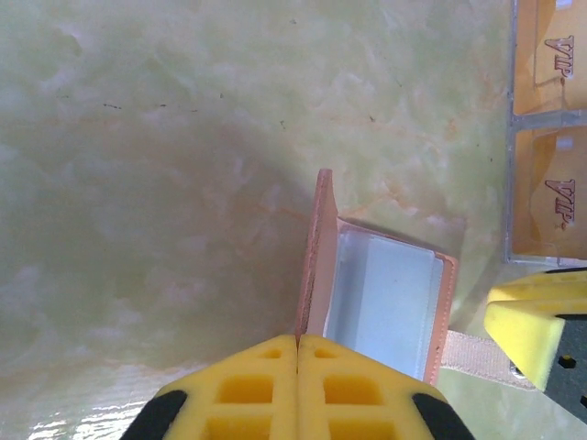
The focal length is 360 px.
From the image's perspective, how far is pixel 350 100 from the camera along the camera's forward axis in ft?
0.585

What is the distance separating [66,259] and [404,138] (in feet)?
0.547

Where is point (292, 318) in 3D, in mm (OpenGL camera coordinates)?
(-1, -44, -159)

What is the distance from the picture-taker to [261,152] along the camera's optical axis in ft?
0.502

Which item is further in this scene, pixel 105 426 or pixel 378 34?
pixel 378 34

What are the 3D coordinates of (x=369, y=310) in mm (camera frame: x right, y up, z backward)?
(35, -43, -169)

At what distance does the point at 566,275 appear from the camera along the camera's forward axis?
0.195 metres

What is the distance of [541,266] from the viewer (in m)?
0.258

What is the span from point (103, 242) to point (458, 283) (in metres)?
0.194

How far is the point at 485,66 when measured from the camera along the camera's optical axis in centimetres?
23.8

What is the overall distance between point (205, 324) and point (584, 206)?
0.237 meters

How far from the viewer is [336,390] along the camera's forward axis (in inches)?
2.87

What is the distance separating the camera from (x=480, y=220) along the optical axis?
0.231 m

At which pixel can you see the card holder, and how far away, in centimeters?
(385,298), 17.5 centimeters

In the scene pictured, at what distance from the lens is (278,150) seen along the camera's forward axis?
0.515 feet

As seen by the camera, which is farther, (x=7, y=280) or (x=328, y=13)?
(x=328, y=13)

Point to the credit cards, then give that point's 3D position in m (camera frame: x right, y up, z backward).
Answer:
(550, 183), at (0.169, 0.024, -0.235)

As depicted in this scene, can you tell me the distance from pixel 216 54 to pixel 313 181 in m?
0.067

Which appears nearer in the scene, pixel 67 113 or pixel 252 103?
pixel 67 113

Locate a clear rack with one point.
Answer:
(511, 91)
